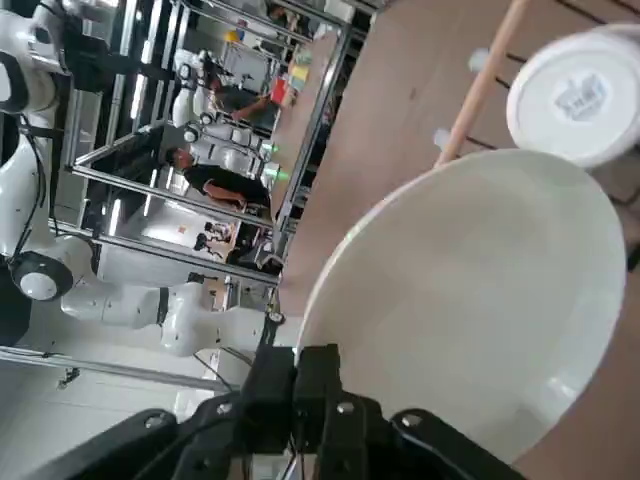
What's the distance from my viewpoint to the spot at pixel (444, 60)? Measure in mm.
Approximately 773 mm

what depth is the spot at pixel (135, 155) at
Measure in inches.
Approximately 211.3 in

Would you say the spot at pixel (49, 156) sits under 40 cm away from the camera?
Nope

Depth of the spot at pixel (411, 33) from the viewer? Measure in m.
Approximately 0.995 m

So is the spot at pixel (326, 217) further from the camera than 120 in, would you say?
Nope

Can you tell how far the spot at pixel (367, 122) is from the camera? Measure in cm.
Approximately 114.8 cm

